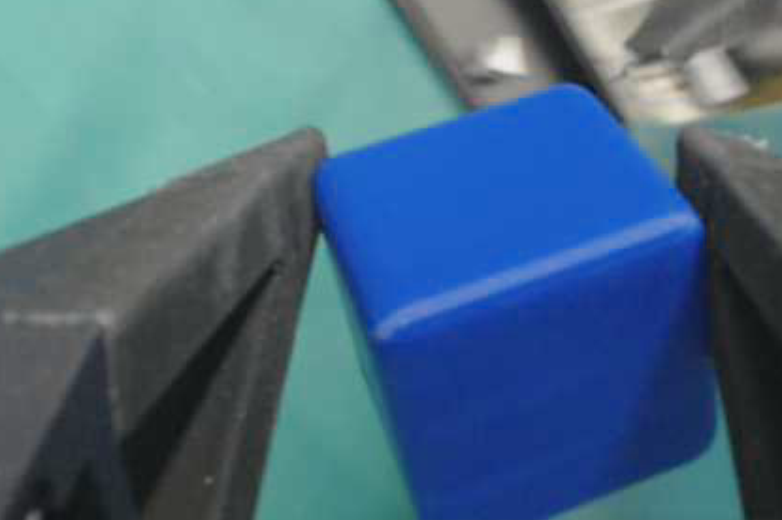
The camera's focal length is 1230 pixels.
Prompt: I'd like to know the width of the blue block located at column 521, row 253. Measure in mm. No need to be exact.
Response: My estimate is 34 mm.

